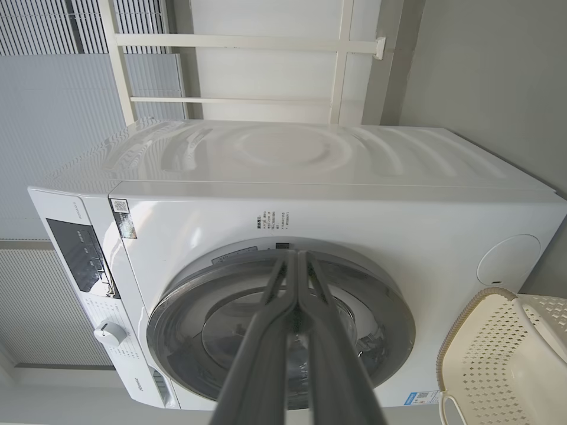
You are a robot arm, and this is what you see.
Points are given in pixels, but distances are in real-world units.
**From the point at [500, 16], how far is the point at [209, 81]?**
90.4 centimetres

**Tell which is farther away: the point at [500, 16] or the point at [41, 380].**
the point at [41, 380]

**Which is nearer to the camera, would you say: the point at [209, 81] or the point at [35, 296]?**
the point at [209, 81]

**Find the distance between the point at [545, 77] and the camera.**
45.8 centimetres

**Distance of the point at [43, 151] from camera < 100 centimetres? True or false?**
false

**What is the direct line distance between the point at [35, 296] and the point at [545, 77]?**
221.9 centimetres

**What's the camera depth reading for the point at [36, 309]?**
160.0 centimetres

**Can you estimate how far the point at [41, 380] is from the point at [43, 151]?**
154.3 centimetres

